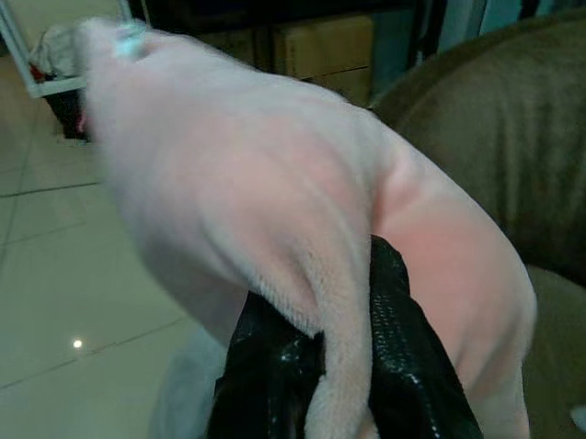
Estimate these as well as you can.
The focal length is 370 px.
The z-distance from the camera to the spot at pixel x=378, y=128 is 0.135 m.
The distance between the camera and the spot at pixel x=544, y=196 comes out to 0.521 m.
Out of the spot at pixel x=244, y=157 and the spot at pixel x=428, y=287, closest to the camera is the spot at pixel x=244, y=157.
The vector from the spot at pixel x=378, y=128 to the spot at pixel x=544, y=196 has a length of 0.502 m.
